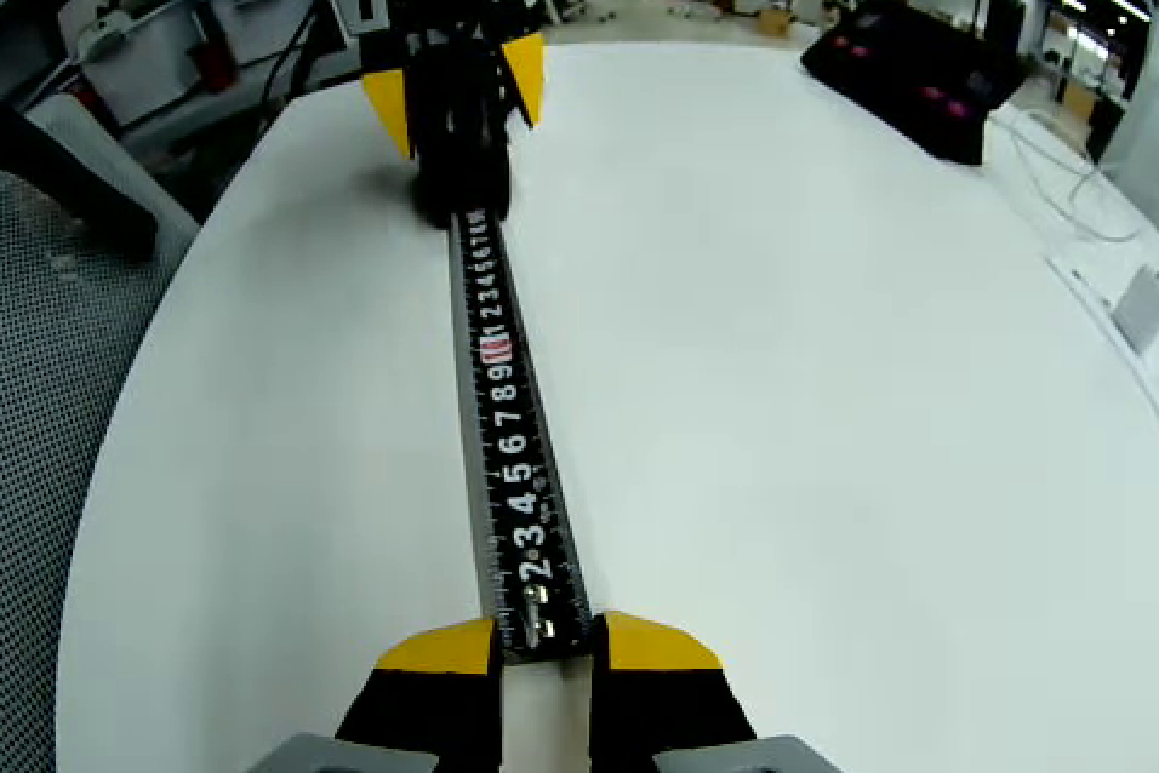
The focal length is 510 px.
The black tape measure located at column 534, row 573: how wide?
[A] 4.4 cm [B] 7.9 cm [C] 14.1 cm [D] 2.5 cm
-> [D]
